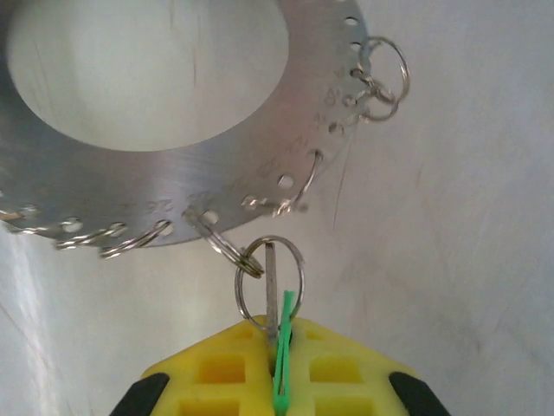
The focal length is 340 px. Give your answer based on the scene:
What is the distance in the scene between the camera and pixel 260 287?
0.148 m

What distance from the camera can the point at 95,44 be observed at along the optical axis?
131 mm

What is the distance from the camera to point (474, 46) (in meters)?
0.176

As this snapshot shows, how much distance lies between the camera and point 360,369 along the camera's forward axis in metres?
0.065

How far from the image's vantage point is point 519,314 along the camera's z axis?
186mm

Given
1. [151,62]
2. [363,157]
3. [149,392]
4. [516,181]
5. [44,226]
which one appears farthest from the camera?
[516,181]

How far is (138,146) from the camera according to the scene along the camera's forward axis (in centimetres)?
13.5

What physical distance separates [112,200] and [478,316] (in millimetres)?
187

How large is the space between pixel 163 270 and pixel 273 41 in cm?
10.9

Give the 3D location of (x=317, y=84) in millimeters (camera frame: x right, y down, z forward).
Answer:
(19, -54, 148)

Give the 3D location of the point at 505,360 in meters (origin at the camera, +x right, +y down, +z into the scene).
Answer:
(0.127, 0.083, 0.184)

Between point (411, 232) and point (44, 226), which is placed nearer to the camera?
point (44, 226)

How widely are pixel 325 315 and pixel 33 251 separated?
0.123 m

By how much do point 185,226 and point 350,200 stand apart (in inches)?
3.01

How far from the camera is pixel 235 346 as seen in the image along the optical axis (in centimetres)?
7.4

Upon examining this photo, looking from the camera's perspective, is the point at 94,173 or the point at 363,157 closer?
the point at 94,173

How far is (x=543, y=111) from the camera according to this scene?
0.188 m
